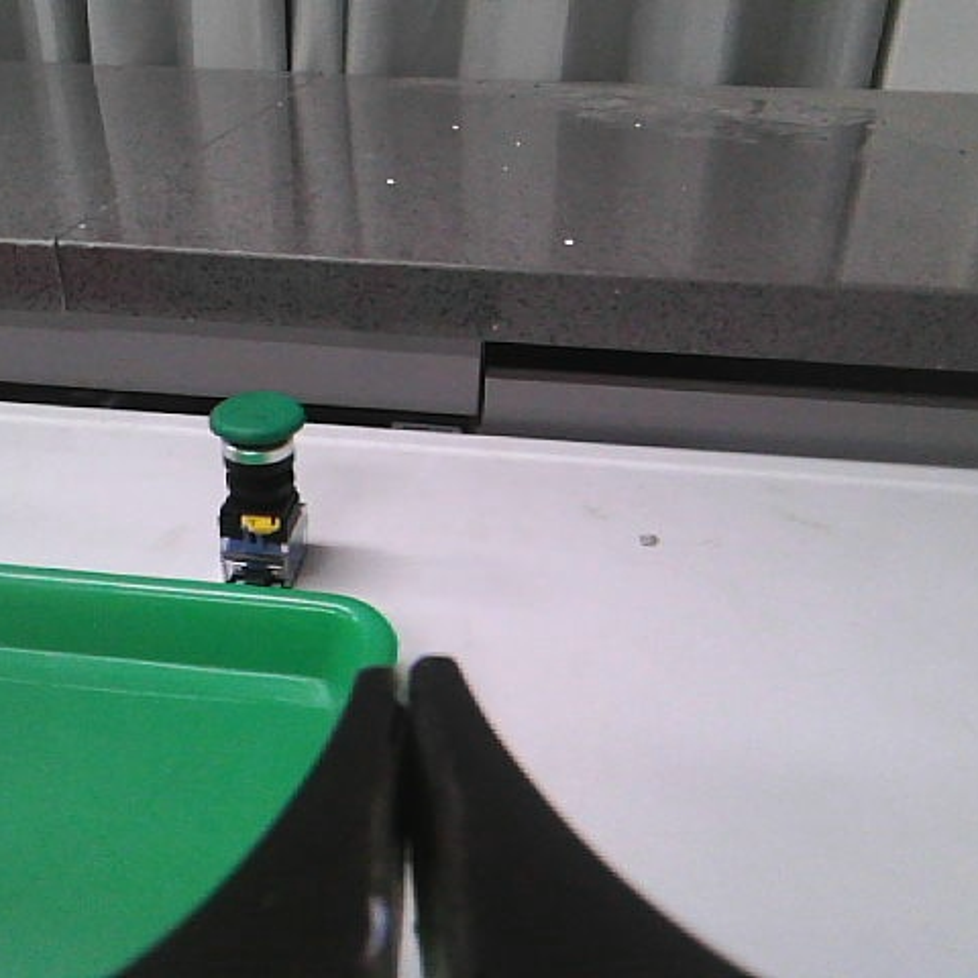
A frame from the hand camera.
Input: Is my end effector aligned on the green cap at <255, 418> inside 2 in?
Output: no
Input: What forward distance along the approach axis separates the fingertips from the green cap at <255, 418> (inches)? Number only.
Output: 11.0
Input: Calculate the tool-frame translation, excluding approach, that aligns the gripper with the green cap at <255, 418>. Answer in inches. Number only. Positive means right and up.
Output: -2.4, -2.0
